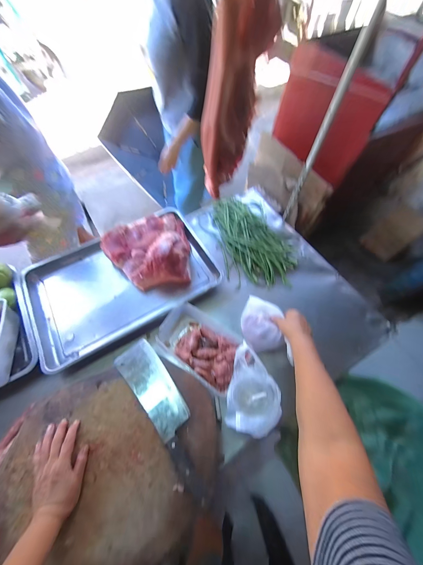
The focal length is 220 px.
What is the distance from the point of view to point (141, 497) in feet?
1.42

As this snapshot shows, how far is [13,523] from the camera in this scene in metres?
0.41

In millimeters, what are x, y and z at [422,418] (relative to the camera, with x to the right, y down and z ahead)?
(659, 428, 689)

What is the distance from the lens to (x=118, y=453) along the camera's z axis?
1.529ft

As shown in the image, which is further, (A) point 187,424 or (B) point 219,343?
(B) point 219,343

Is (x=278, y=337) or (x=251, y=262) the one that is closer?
(x=278, y=337)

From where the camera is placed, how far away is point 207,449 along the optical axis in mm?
471

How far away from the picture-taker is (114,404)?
0.51 meters

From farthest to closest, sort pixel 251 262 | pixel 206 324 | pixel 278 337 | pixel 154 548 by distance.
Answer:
pixel 251 262, pixel 206 324, pixel 278 337, pixel 154 548

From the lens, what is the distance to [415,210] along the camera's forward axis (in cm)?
138.0

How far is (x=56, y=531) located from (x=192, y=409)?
29.4 centimetres

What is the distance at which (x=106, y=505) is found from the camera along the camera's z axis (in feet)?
1.40

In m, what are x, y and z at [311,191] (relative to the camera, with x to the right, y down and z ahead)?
(0.620, -0.564, 1.376)

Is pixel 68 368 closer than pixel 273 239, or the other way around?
pixel 68 368

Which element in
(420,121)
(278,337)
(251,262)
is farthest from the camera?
(420,121)

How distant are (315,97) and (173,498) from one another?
1.74 meters

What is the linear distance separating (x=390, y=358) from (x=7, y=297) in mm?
1965

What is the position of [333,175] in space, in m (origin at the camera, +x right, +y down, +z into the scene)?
(0.715, -0.627, 1.305)

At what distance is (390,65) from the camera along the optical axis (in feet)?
4.42

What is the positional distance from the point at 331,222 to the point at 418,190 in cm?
54.8

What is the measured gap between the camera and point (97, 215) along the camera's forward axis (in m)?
2.04

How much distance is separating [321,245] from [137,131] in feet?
5.74

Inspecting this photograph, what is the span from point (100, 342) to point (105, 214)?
1.72 meters
